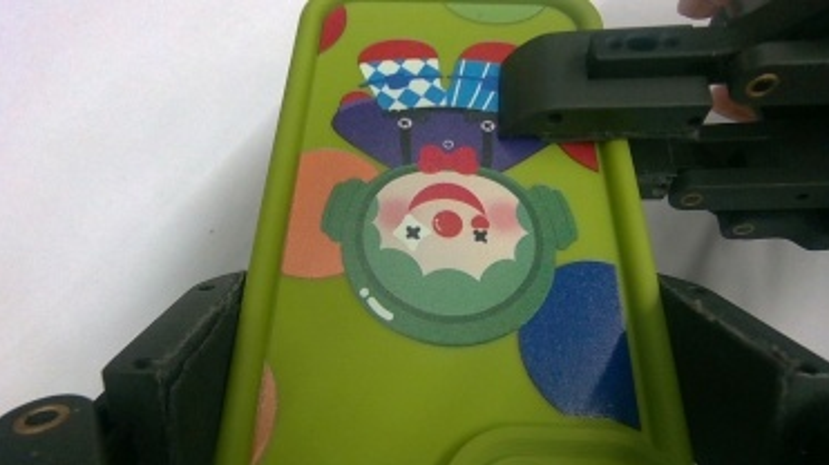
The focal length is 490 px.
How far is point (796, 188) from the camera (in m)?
0.112
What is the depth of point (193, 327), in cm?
6.6
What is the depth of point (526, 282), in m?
0.079
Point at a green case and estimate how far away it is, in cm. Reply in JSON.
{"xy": [454, 374], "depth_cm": 7.3}
